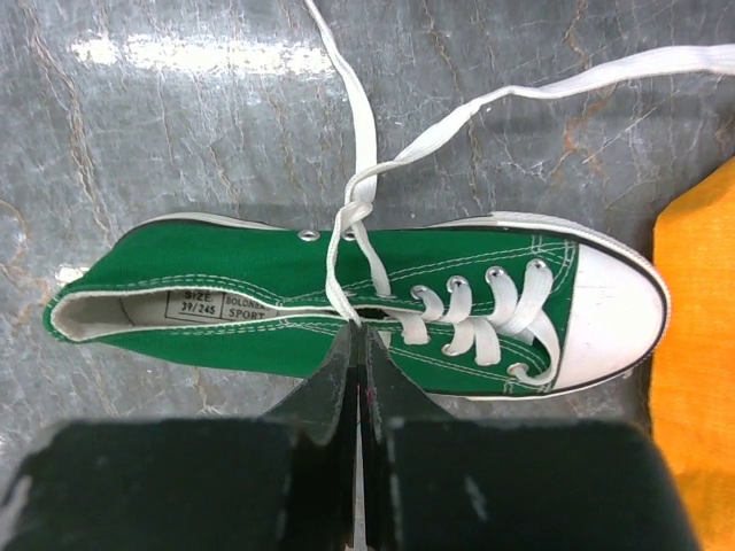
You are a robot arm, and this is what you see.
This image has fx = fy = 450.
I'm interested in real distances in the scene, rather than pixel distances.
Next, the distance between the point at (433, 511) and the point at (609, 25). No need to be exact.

10 inches

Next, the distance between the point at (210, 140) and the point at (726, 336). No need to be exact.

10 inches

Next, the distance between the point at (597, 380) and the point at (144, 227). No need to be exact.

9 inches

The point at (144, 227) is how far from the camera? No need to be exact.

7 inches

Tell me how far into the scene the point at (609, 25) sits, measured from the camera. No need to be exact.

9 inches

